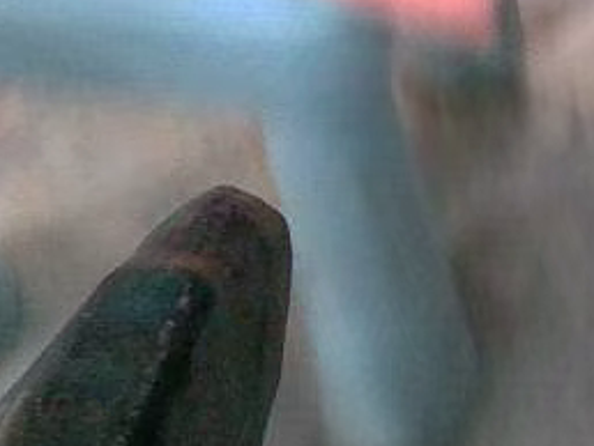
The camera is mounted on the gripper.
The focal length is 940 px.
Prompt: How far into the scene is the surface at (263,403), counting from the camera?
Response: Judging by eye, the surface at (263,403) is 3.8 inches from the camera.

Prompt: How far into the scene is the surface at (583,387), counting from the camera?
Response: Judging by eye, the surface at (583,387) is 20.8 inches from the camera.

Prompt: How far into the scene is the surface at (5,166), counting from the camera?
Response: Judging by eye, the surface at (5,166) is 27.9 inches from the camera.

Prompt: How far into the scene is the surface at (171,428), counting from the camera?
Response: Judging by eye, the surface at (171,428) is 2.6 inches from the camera.

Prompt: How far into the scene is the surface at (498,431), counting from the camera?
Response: Judging by eye, the surface at (498,431) is 20.5 inches from the camera.

